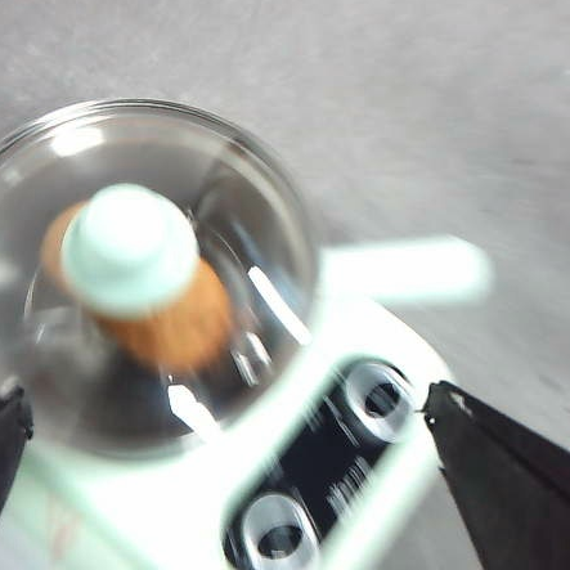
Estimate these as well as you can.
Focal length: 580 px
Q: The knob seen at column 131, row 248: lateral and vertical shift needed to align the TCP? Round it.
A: Left: 3 cm, up: 0 cm
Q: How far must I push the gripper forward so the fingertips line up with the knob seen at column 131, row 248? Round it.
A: 9 cm
